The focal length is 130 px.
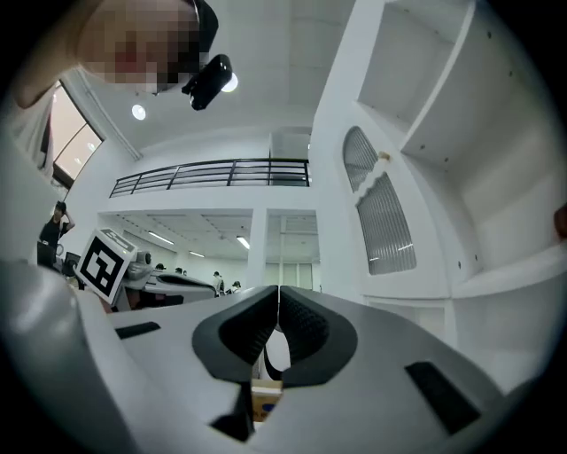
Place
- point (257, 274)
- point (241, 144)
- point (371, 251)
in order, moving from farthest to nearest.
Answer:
point (241, 144), point (257, 274), point (371, 251)

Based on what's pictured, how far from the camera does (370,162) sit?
0.352m

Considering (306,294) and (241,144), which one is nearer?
(306,294)

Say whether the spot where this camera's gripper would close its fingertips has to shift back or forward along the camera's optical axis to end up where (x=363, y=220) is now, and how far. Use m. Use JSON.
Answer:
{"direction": "forward", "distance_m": 0.308}

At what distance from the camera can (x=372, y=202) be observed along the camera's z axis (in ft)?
1.197

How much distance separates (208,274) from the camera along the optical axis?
4.868m

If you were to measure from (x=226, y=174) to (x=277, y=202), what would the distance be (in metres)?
1.389

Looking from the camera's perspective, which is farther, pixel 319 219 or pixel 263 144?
pixel 263 144

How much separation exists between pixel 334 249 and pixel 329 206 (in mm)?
495

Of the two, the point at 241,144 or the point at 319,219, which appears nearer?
the point at 319,219

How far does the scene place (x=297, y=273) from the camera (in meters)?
5.443

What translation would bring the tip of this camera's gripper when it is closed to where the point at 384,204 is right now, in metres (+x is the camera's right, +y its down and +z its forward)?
(0.281, -0.102, 0.202)

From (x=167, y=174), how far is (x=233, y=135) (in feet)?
6.820

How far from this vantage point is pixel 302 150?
3868mm

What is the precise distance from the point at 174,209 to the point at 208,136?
258.2 centimetres

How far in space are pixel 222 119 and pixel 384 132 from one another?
14.127 ft

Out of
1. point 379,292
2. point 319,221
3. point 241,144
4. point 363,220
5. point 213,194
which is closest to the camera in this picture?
point 379,292

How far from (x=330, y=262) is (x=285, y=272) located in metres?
4.377

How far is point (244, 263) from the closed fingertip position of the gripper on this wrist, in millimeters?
5465

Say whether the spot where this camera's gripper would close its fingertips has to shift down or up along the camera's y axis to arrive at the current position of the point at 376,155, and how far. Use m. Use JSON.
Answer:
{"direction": "up", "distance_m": 0.247}

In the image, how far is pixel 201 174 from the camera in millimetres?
2630

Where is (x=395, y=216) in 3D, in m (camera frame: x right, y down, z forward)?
(0.273, -0.014, 0.269)

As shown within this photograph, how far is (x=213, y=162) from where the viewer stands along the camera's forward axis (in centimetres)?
274.4

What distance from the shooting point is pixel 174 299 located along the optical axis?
136 mm

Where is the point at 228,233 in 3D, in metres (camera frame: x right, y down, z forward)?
(-1.554, 0.313, 3.625)

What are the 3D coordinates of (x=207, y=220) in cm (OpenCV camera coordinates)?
(-181.2, -5.4, 297.9)

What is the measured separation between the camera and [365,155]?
37.6 cm
